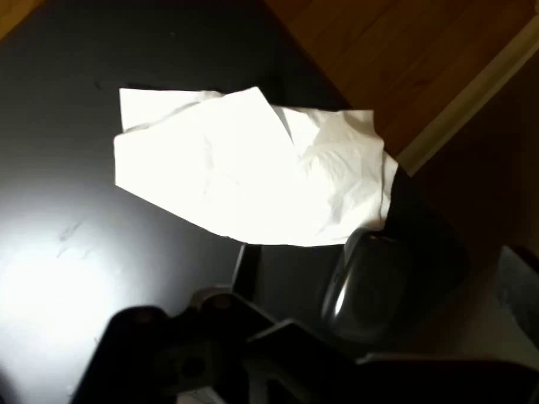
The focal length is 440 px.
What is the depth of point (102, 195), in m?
0.310
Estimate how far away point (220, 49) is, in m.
0.309
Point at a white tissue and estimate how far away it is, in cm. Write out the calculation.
Pixel: (273, 174)
Opposite edges: (115, 137), (390, 193)
Span in pixels = sqrt((390 - 115)^2 + (193 - 137)^2) = 281 px
Physical span: about 20.6 cm
Depth = focal length * physical span / span in pixels = 440 * 20.6 / 281 = 32.3 cm
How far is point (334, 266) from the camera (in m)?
0.351
